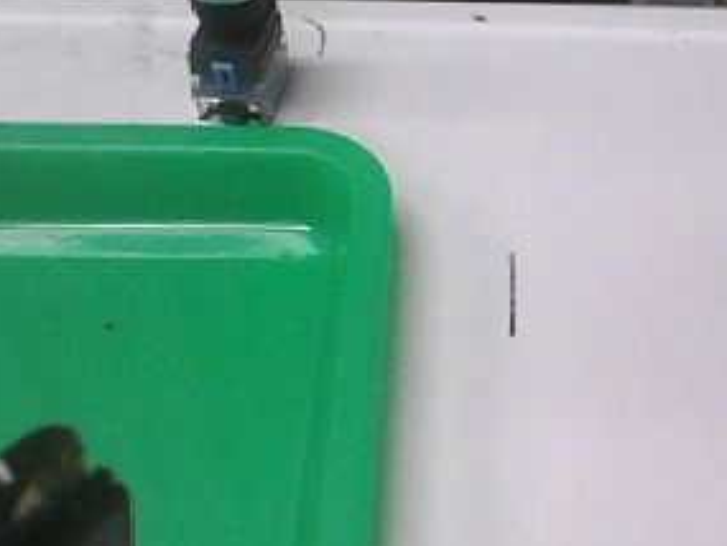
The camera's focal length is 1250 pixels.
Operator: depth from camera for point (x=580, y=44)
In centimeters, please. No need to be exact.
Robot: 53 cm
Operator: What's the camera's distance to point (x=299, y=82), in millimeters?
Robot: 520 mm
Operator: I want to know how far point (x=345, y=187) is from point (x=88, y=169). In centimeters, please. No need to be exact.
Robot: 9 cm
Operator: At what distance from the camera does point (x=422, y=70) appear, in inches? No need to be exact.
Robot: 21 in
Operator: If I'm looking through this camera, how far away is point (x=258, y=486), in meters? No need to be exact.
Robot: 0.39 m
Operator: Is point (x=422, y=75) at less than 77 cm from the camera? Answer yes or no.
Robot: yes
